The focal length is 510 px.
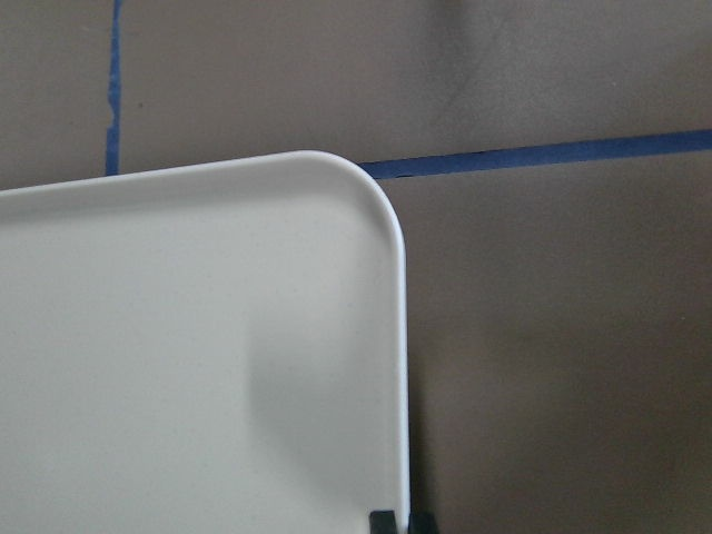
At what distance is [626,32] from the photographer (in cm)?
25.8

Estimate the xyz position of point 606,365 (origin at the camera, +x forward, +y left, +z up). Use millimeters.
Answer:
(246, -119, -48)

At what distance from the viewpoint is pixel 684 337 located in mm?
238

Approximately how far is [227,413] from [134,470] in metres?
0.051

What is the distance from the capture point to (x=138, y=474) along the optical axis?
222 mm

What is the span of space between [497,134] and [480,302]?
8.9 cm

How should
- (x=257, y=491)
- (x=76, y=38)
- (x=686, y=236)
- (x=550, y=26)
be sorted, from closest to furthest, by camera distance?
(x=257, y=491)
(x=686, y=236)
(x=550, y=26)
(x=76, y=38)

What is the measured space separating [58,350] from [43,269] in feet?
0.156

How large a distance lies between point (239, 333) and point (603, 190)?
0.613ft

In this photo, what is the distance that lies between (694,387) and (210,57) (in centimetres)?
32.1

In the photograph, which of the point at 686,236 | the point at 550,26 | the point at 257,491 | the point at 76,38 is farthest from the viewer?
the point at 76,38

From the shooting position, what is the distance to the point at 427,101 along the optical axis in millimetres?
282

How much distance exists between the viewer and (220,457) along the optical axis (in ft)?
0.698

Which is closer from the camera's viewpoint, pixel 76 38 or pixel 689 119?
pixel 689 119

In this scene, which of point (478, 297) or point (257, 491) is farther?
point (478, 297)

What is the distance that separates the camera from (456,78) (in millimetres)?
279

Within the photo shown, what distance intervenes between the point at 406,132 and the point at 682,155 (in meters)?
0.136

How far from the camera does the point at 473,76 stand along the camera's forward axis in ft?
0.908

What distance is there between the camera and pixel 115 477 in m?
0.225

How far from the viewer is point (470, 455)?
0.849 ft

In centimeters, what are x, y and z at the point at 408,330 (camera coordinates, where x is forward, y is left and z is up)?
(27.2, -2.7, -3.5)

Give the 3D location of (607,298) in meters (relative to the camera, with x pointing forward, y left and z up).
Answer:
(0.249, -0.121, -0.016)
